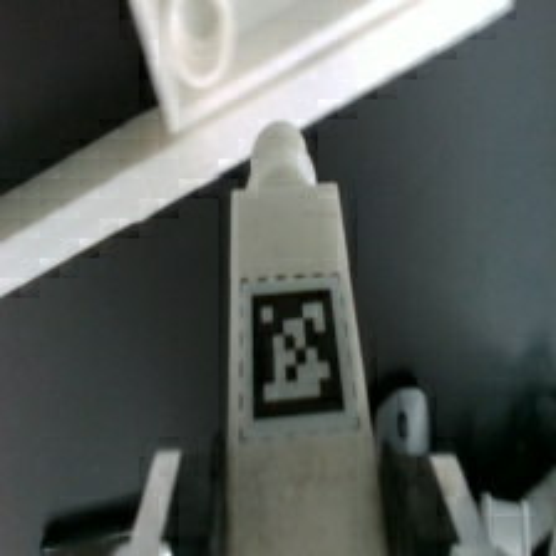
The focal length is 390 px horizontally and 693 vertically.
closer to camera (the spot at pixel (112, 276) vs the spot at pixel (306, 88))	the spot at pixel (306, 88)
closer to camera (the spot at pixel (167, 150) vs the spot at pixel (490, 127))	the spot at pixel (167, 150)
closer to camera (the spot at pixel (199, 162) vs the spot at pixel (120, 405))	the spot at pixel (199, 162)
